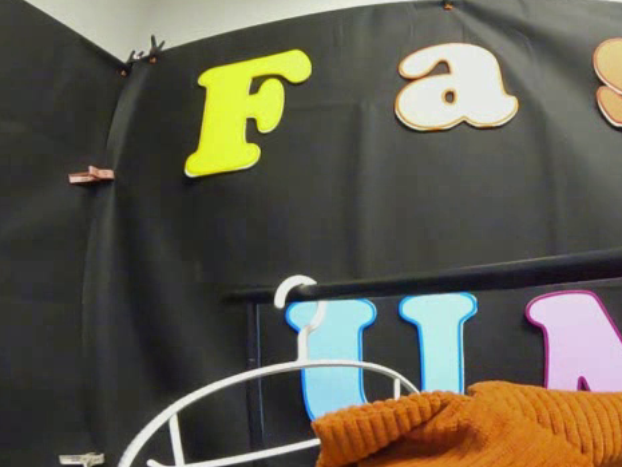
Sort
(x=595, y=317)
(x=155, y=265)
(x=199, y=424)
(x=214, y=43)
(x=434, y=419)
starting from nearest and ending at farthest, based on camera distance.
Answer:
1. (x=434, y=419)
2. (x=595, y=317)
3. (x=199, y=424)
4. (x=155, y=265)
5. (x=214, y=43)

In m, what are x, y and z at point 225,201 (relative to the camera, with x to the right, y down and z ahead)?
(-0.176, -0.075, 0.861)

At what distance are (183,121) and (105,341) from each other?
601 mm

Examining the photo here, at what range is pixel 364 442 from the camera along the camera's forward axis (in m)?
0.11

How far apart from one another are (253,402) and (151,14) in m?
2.32

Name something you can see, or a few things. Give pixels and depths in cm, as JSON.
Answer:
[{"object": "orange ribbed sweater", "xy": [508, 451], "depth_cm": 9.5}]

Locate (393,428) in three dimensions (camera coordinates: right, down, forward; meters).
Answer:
(0.021, 0.061, 0.104)

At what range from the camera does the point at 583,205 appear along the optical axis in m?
0.62

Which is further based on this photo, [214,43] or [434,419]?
[214,43]

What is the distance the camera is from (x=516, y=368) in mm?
595

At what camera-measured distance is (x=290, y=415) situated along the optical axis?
0.71 metres

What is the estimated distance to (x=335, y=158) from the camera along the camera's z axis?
31.56 inches

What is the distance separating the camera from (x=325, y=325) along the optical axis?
2.356ft

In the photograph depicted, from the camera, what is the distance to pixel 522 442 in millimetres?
96

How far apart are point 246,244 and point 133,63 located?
32.92 inches

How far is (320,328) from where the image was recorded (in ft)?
2.36

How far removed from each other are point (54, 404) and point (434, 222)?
867 millimetres

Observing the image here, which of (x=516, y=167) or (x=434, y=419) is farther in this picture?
(x=516, y=167)
